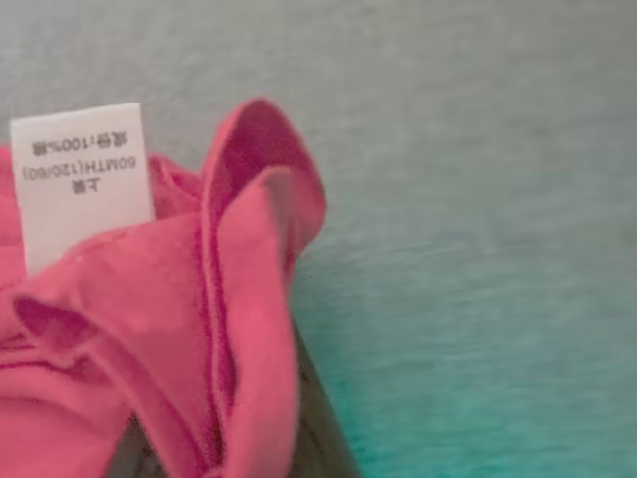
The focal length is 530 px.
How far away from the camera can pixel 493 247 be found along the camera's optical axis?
4.91 inches

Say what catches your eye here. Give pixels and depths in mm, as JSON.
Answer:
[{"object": "white cloth tag", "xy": [82, 184], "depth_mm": 100}]

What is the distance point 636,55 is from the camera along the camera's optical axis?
149mm

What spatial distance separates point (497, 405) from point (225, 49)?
0.12 meters

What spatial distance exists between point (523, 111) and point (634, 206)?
34 millimetres

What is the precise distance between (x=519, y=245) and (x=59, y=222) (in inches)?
3.84

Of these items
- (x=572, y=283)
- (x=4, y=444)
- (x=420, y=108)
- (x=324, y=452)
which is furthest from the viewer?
(x=420, y=108)

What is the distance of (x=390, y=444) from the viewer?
0.347 feet

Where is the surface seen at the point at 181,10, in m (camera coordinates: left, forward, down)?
(0.046, 0.179, -0.078)

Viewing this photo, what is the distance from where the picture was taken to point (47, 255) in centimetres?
9.8

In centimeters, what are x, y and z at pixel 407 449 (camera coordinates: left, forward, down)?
(-1.7, 10.5, 4.1)

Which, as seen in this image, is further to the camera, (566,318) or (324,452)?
(566,318)

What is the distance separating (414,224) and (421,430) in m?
0.05

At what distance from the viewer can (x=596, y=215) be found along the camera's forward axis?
5.00 inches

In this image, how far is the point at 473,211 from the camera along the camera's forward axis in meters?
0.13

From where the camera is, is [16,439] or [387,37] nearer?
[16,439]

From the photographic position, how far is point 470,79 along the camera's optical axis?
0.15m

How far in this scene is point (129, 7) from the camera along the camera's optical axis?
18.4 centimetres
